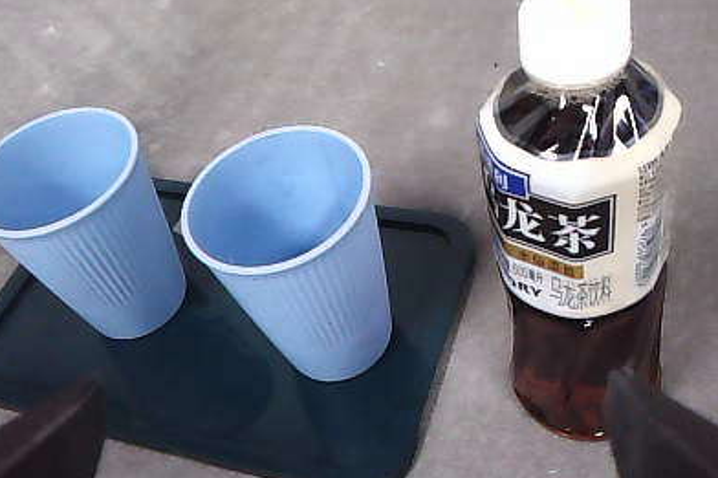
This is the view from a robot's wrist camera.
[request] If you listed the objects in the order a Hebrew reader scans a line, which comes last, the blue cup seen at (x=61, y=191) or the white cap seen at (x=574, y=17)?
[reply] the blue cup
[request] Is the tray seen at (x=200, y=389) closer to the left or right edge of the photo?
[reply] left
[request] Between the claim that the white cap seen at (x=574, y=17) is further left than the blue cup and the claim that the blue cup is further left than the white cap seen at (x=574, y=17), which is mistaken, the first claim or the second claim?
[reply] the first claim
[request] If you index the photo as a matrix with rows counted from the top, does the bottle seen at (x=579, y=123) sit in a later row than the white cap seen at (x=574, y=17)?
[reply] yes
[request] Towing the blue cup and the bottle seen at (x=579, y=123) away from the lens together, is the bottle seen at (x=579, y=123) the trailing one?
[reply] yes
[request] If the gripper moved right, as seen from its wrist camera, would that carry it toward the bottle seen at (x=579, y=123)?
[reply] yes
